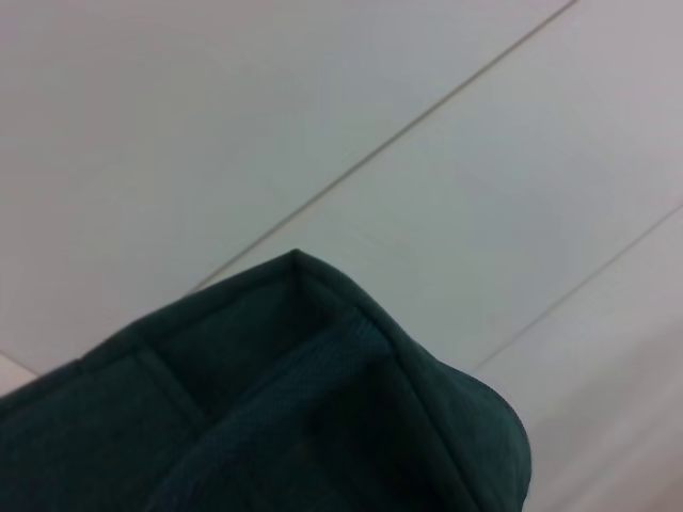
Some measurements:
<question>Is pixel (152,27) or pixel (428,197) the nearer one?</question>
<answer>Pixel (152,27)</answer>
<question>Which is closer to where the photo was taken from, pixel (258,229) or pixel (471,241)?</question>
<answer>Pixel (258,229)</answer>
<question>Is pixel (621,378) less than 500 mm away from where the picture was taken?</question>
<answer>No</answer>
<question>How far is pixel (607,84) from where the picture was taken in millimetres? Roughly is fine.</question>
<answer>Roughly 582 mm</answer>
<question>Depth estimate for pixel (258,240), please. (Unit: millimetres) Roughly is fine.</question>
<answer>Roughly 492 mm</answer>
<question>Please determine how far apart pixel (152,27) and pixel (258,240) are. (Unit: millimetres) Roughly is fine.</question>
<answer>Roughly 176 mm</answer>
